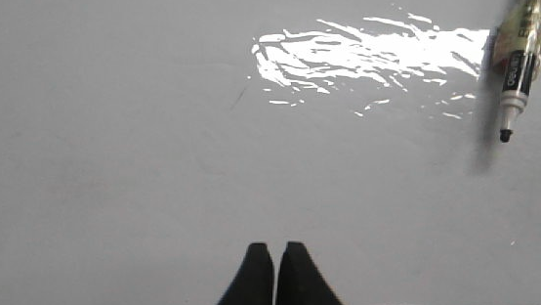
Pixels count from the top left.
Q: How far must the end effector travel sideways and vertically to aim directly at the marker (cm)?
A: 15 cm right, then 2 cm up
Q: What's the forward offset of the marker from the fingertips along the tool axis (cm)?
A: 19 cm
